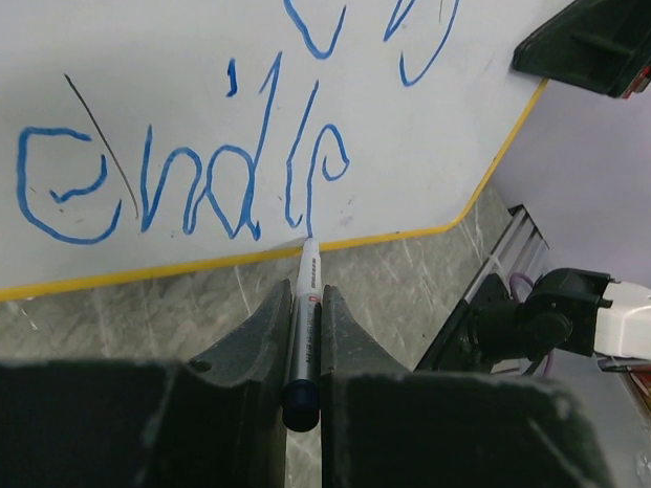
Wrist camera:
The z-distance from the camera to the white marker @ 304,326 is 0.117 m.
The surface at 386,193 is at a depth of 0.226 m.
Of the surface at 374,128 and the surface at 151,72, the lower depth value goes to the surface at 151,72.
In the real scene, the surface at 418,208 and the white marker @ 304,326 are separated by 0.157 m, point to point.
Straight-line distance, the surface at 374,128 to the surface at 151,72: 0.103 m.
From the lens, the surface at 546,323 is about 0.402 m away.
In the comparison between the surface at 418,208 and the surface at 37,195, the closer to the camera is the surface at 37,195.
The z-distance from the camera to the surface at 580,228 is 0.659 m.
